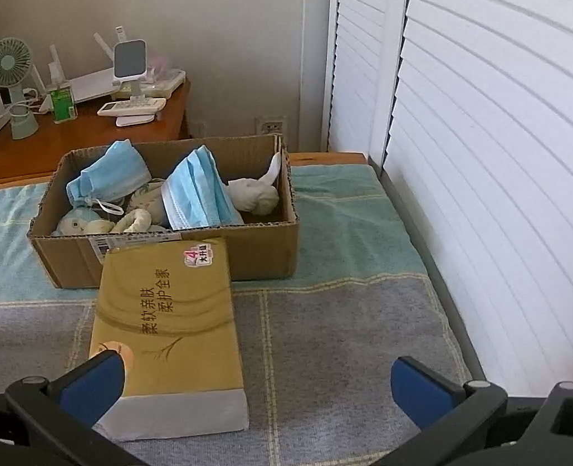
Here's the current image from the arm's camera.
distance the surface at (184, 193) to the surface at (265, 434) (centimetres) = 21
the surface at (265, 434) distance from viewpoint (centimetres) = 25
the surface at (184, 193) distance from viewpoint (centimetres) = 35
real distance the surface at (288, 321) to the surface at (415, 256) (centimetres) = 15
Euclidean the surface at (458, 107)–the surface at (90, 266) (centimetres) = 34
camera range to the surface at (415, 256) (centimetres) = 39
depth margin the surface at (90, 266) over the surface at (460, 399) (centimetres) = 23
the surface at (458, 107) depth (centimetres) = 33
